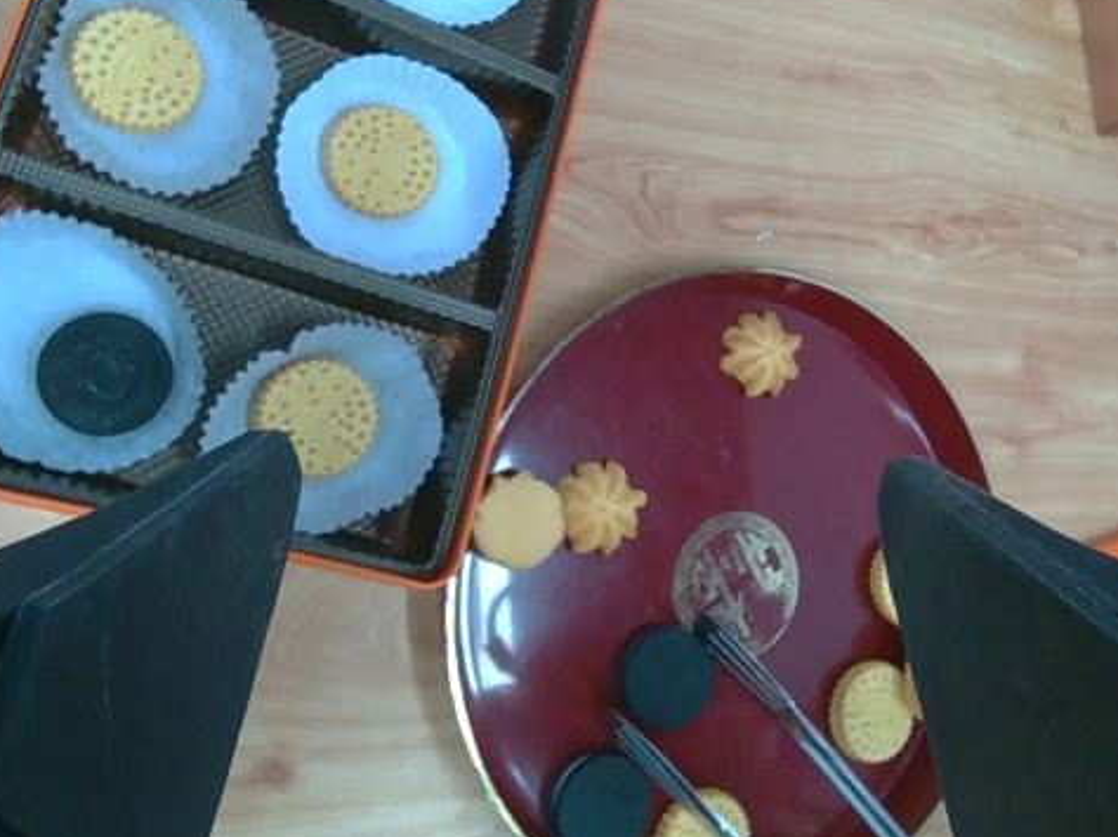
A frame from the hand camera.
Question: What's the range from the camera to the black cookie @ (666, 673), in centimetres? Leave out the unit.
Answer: 46.0

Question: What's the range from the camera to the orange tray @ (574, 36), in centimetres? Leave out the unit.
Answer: 43.0

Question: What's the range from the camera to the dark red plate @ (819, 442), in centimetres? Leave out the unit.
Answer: 51.7

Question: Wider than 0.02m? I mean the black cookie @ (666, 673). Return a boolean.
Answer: True

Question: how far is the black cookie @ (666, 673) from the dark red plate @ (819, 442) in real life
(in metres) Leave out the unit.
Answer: 0.140

